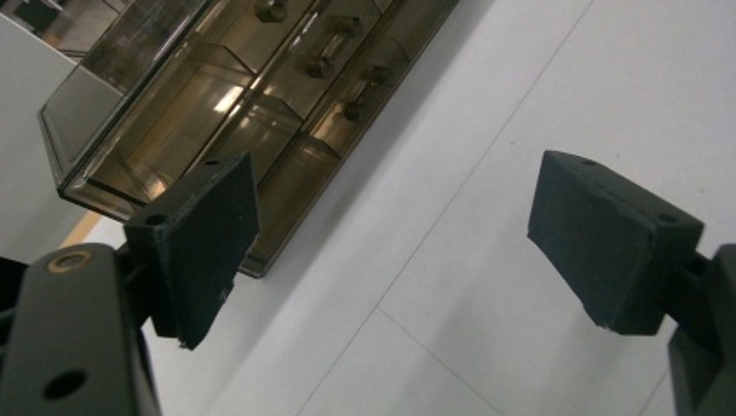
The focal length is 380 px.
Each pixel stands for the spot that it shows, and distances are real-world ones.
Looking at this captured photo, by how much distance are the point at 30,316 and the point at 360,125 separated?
17.6cm

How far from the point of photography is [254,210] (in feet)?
0.332

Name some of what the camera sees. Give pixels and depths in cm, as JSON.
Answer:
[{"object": "drawer box", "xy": [235, 96], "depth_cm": 16.1}]

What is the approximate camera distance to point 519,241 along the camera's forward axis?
0.479ft

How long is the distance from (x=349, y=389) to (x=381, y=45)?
0.169m

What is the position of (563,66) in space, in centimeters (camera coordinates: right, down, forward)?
(8.9, -6.5, 17.0)

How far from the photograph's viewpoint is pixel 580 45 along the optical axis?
170 mm

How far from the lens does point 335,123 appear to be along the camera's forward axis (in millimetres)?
201

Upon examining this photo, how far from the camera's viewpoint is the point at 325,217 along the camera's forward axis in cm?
20.4

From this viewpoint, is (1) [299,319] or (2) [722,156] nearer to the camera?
(2) [722,156]

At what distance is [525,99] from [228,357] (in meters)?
0.194

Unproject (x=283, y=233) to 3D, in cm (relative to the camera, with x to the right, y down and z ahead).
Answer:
(-4.6, 1.3, 20.5)

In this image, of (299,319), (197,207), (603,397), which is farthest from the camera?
(299,319)

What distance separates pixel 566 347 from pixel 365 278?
3.36 inches

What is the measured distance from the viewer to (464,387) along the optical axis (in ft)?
0.438

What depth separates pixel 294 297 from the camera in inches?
7.49

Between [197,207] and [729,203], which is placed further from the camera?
[729,203]

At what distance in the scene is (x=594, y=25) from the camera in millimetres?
172
